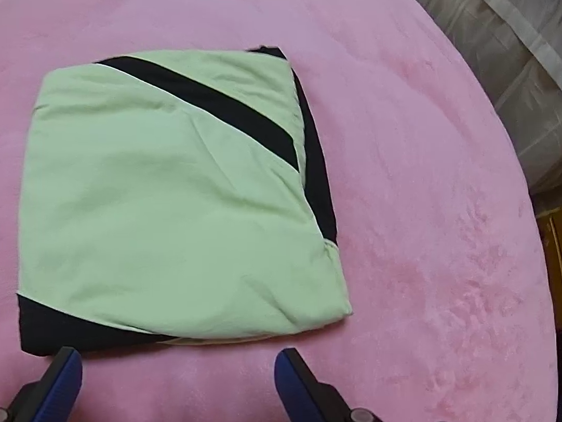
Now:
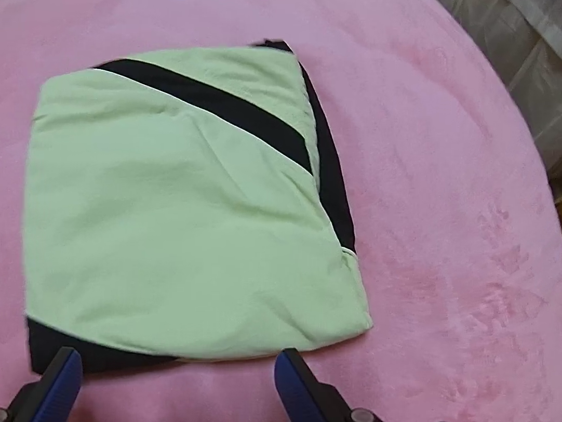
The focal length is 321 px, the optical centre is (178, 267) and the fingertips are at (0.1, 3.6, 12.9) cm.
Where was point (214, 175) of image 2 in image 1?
[206, 168]
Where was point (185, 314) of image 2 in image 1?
[174, 296]
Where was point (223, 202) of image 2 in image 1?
[213, 194]
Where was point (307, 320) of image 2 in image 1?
[290, 304]
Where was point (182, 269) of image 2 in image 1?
[172, 254]
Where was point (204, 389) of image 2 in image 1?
[190, 371]
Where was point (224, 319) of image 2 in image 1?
[211, 302]
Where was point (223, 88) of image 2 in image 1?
[218, 89]
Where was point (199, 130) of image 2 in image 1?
[193, 126]
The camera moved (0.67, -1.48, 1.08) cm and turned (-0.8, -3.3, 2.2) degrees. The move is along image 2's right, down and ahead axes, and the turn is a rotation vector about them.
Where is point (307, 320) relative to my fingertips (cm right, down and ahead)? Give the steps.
Match in image 1: (290, 304)
Lens distortion: small
Without the rotation = (290, 304) rotated by (0.8, 3.3, -2.2) degrees = (312, 295)
Parallax in y = 295 − 320 = -25 px
Pixels from centre = 295 − 267 = 28 px
Depth = (focal length × move down − pixels from centre × move ahead) / parallax = (321 × (-1.48) − 28 × 1.08) / (-25) = (-475.08 − 30.24) / (-25) = -505.32 / (-25) = 20.2 cm
Right of the camera ≈ 8.7 cm
Down from the camera ≈ 3.6 cm
From the fingertips = (right, down, depth) − fingertips = (8.7, 3.6, 20.2) − (0.1, 3.6, 12.9) = (8.6, 0.0, 7.3) cm
If I closed now, would that point be between the fingertips? no
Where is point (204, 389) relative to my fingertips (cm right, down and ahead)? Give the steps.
Match in image 1: (190, 371)
Lens distortion: too large to triangulate
Depth ≈ 23.0 cm
Right of the camera ≈ 1.9 cm
Down from the camera ≈ 9.3 cm
From the fingertips = (right, down, depth) − fingertips = (1.9, 9.3, 23.0) − (0.1, 3.6, 12.9) = (1.8, 5.7, 10.1) cm
If I closed now, would that point be between the fingertips? no
